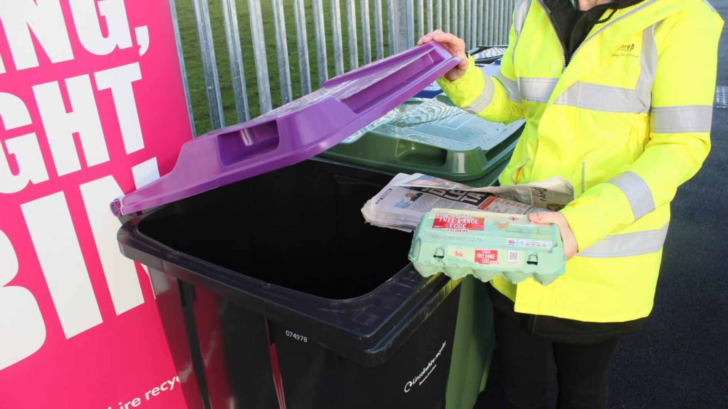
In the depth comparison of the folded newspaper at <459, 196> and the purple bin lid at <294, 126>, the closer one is the purple bin lid.
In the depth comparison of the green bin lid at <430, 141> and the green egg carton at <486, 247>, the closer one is the green egg carton.
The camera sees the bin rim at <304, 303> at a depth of 143.1 centimetres.
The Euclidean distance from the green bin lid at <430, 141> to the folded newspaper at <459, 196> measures 30.5 centimetres.
